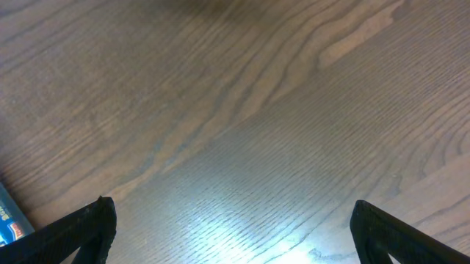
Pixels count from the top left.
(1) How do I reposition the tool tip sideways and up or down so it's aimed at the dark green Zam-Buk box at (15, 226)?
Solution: 9.6 inches to the left, 5.4 inches down
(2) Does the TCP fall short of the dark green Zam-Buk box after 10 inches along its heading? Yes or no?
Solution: no
